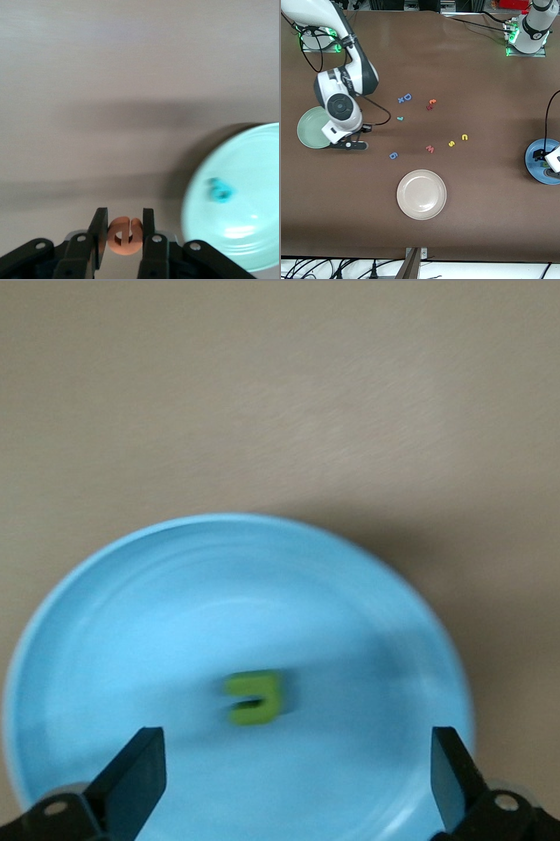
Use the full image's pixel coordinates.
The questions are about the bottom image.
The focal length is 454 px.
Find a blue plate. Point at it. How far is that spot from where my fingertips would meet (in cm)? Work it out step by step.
Where the fingertips would meet: pixel (299, 736), depth ≈ 16.4 cm
Blue plate: pixel (127, 632), depth ≈ 20.1 cm
Forward = object depth - fingertip depth = 20.1 - 16.4 = 3.7 cm
Right of the fingertips ≈ -7.9 cm
Down from the fingertips ≈ -3.3 cm
Total distance = √(forward² + right² + down²) = √(3.7² + (-7.9)² + (-3.3)²) = 9.3 cm
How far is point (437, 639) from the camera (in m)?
0.184
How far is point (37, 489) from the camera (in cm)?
19.9
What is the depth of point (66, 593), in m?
0.181
